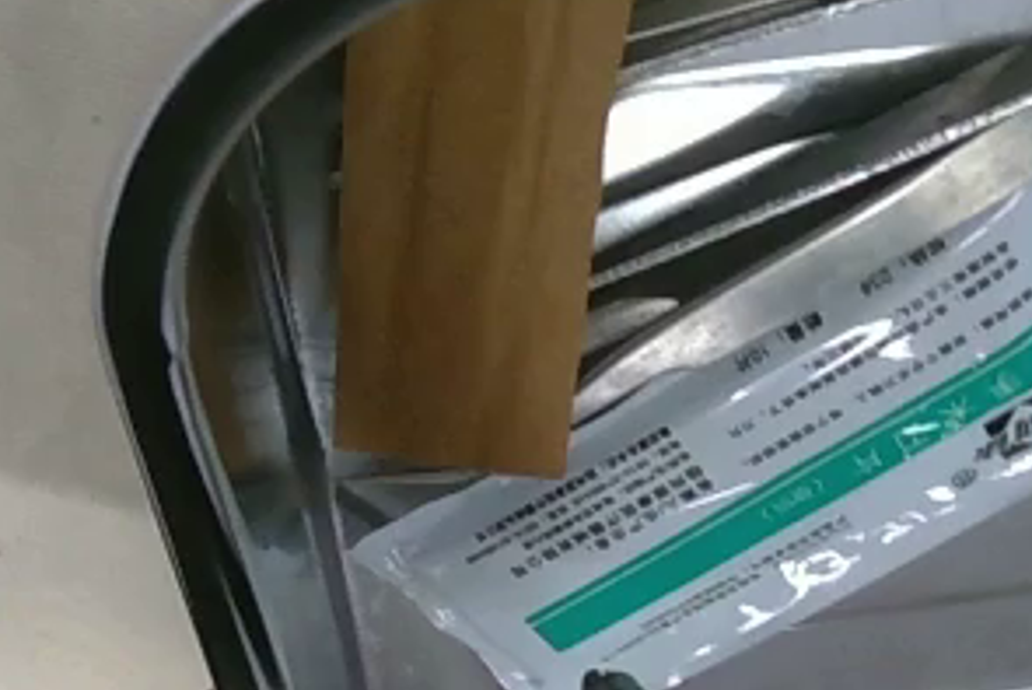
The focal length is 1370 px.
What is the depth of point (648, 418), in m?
0.14
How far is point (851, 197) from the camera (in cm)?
13.2
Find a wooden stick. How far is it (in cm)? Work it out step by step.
Pixel: (477, 208)
Edge pixels: (333, 207), (593, 243)
Apparent span = √((593 − 333)² + (243 − 207)²) = 262 px
Actual span ≈ 2.2 cm
Depth = focal length × actual span / apparent span = 1370 × 2.2 / 262 = 11.5 cm
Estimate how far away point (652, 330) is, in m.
0.14
